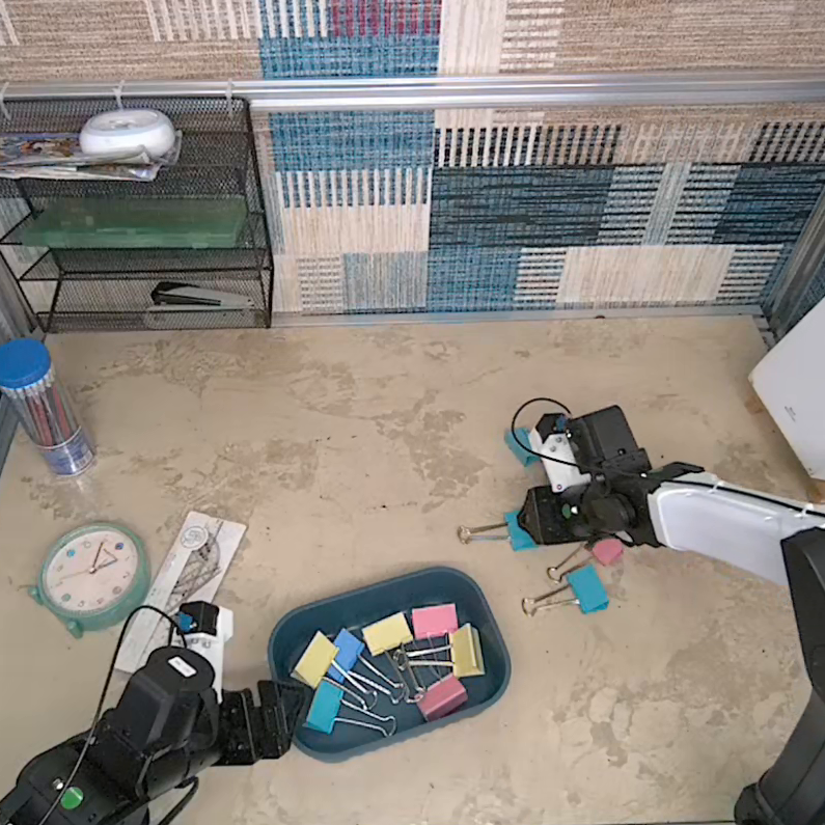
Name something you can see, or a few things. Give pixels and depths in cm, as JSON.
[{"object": "teal binder clip in box", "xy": [327, 698], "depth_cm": 84.5}, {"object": "green tray on shelf", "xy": [137, 224], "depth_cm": 98.5}, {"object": "black stapler on shelf", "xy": [166, 292], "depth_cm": 112.8}, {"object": "magazine on shelf top", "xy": [137, 150], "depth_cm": 80.8}, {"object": "clear tube of coloured pencils", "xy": [21, 368], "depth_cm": 92.9}, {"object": "green round clock", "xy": [94, 575], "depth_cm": 93.6}]
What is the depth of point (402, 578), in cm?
89.4
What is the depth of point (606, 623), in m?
0.92
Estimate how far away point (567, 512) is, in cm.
85.4
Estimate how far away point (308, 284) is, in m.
1.22
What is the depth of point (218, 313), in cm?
110.2
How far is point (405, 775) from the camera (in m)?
0.82
